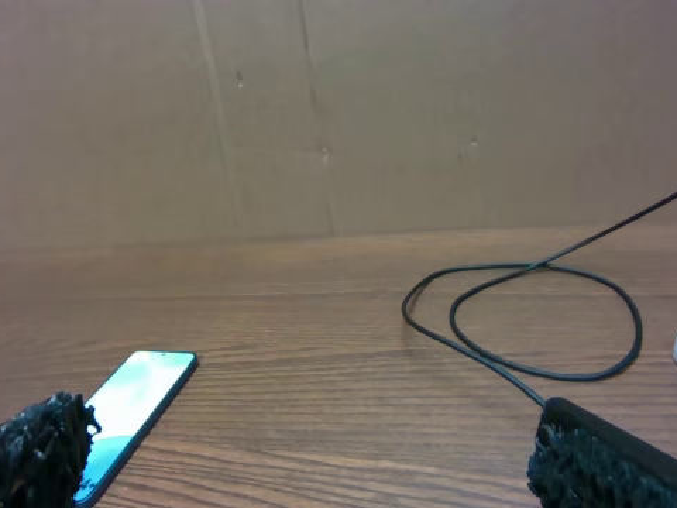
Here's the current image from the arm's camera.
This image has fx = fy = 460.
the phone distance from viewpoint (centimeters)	39.0
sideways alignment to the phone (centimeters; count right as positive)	-15.8
